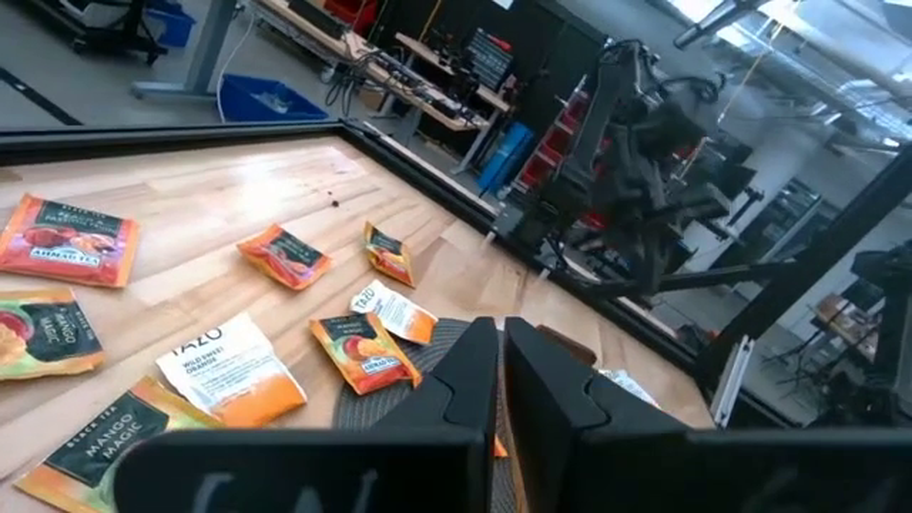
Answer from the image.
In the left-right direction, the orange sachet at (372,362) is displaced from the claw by 76 millimeters left.
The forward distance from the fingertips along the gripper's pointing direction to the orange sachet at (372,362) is 202 millimeters.
